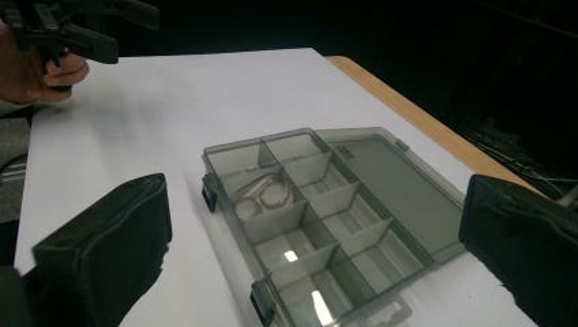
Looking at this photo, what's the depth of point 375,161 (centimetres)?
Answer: 38.0 centimetres
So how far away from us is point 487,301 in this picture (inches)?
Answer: 10.5 inches
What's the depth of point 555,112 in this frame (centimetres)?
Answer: 121.3 centimetres
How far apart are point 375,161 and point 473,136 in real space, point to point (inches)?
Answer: 53.5 inches
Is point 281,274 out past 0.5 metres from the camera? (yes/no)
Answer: No
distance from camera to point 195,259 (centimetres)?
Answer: 25.2 centimetres
